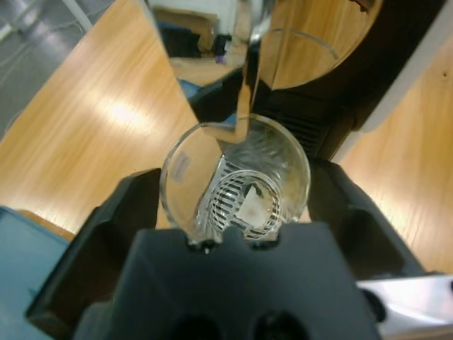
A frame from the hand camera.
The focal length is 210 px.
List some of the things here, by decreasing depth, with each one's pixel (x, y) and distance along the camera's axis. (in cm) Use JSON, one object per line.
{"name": "blue plastic tray", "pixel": [29, 251], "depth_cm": 22.4}
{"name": "black coffee machine", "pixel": [346, 273], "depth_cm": 4.6}

